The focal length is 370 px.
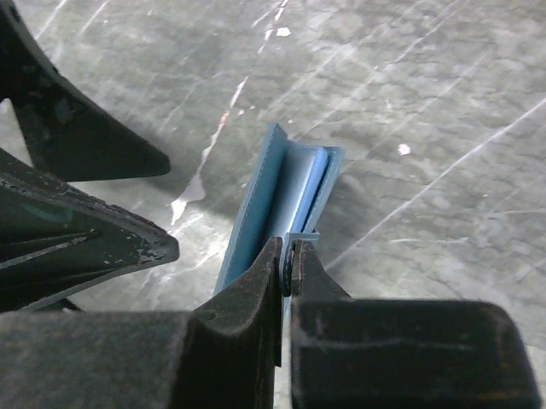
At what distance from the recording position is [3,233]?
0.487 feet

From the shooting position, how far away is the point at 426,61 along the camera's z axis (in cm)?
21.8

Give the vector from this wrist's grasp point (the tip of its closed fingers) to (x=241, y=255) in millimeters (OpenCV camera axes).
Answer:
(-23, 7, 34)

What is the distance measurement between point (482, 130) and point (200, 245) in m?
0.199

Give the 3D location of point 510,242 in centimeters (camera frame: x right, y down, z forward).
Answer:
(14.0, 2.2, 20.5)

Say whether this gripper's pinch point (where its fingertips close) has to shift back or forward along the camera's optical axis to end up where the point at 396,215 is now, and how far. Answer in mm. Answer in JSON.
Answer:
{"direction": "forward", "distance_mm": 76}

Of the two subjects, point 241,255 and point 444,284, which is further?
point 444,284

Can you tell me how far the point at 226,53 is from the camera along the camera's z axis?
260 millimetres

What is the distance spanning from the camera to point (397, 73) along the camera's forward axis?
0.735ft

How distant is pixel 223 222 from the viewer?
0.865 feet

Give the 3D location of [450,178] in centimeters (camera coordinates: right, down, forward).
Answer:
(10.7, -1.6, 21.5)

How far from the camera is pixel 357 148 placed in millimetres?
233

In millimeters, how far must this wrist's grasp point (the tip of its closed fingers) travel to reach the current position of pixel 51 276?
103

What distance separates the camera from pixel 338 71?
0.774 feet

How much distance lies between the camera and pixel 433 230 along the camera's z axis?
219mm

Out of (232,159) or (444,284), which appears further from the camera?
(232,159)

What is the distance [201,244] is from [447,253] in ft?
0.541

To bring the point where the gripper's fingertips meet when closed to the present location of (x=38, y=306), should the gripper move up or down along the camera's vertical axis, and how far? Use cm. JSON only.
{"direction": "down", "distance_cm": 2.4}

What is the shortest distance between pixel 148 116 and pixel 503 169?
0.797 feet

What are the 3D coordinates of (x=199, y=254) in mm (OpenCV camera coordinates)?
(-52, 35, 270)

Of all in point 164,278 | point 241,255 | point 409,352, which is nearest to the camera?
point 409,352

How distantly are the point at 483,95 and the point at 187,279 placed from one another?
0.755 ft

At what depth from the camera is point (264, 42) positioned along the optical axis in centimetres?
25.1

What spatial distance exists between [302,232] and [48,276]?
0.355 ft

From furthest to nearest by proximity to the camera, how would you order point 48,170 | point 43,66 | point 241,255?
point 48,170
point 43,66
point 241,255

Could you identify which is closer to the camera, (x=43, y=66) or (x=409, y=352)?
(x=409, y=352)

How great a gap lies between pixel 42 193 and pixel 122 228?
32mm
